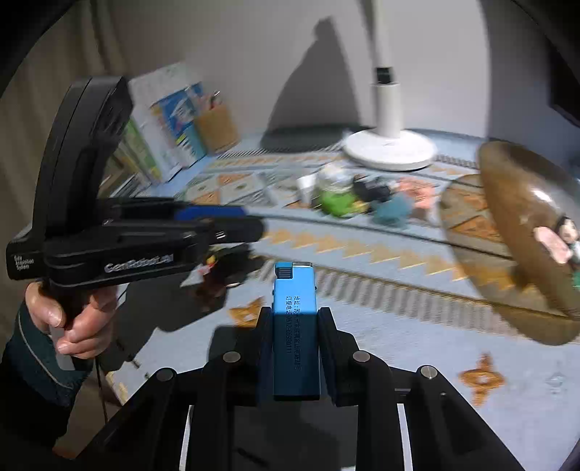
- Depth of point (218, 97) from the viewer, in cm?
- 43.4cm
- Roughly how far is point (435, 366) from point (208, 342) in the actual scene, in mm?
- 183mm
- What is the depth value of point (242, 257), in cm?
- 23.6cm
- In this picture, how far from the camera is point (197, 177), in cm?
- 44.0cm
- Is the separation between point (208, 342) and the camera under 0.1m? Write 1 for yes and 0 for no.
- 0
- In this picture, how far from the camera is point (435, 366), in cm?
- 11.9cm
